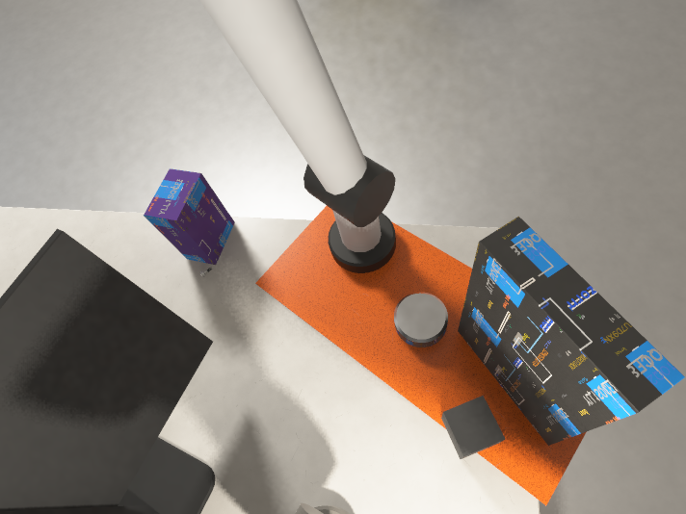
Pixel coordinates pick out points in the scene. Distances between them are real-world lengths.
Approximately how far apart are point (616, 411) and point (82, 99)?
2.463 m

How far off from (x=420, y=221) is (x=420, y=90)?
64.0 cm

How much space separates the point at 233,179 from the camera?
175.3 cm

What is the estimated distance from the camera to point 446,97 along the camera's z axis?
5.861ft

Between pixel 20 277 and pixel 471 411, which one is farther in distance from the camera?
pixel 471 411

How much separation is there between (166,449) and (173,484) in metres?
0.054

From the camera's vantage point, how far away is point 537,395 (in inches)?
21.73

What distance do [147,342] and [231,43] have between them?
366 millimetres

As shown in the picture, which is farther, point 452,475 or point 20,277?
point 452,475

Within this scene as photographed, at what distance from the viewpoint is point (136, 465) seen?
1.997 ft

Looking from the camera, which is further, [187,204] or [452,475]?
[187,204]

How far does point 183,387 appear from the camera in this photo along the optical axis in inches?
25.74

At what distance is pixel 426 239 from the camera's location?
805 millimetres

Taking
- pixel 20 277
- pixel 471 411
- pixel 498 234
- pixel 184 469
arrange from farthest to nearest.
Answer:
pixel 184 469
pixel 471 411
pixel 498 234
pixel 20 277

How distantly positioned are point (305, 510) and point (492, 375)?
338 mm

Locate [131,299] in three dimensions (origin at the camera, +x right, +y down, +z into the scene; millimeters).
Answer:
(-238, 48, 502)

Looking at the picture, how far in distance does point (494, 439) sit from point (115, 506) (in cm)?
50.7

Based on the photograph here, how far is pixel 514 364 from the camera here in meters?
0.562

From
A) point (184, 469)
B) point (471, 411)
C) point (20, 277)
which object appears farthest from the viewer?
point (184, 469)

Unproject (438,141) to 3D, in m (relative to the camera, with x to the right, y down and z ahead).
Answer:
(0.368, -0.446, 1.688)

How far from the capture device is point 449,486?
0.620 metres

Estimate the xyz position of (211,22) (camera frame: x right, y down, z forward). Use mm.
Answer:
(-678, -1211, 2272)

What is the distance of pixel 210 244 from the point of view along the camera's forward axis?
816 mm
